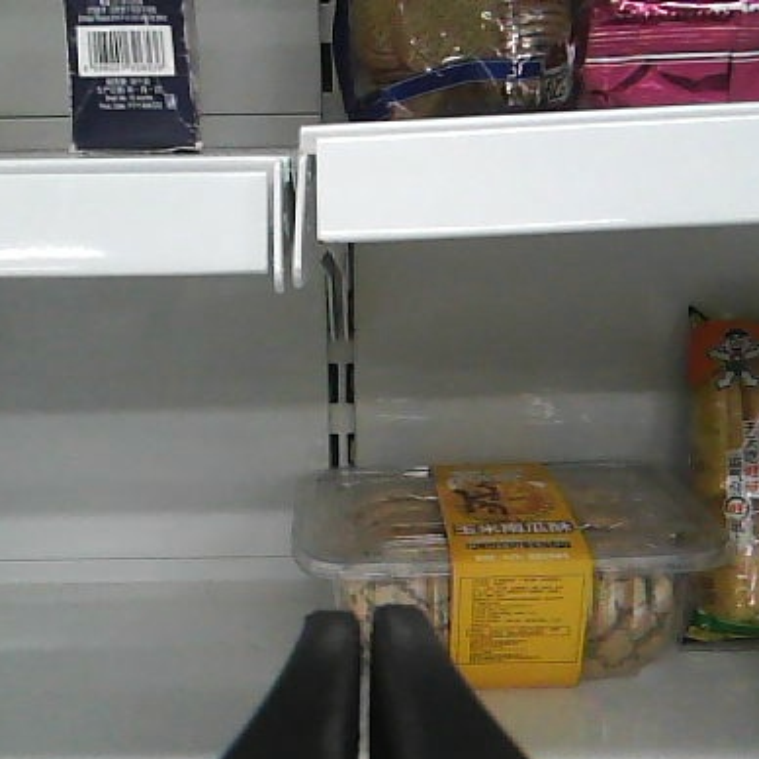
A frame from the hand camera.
How far are the tips of the gripper jaws from the yellow label @ (523, 566)? Use a full sentence.
From the fingertips, the distance to the yellow label @ (523, 566) comes to 39.5 cm.
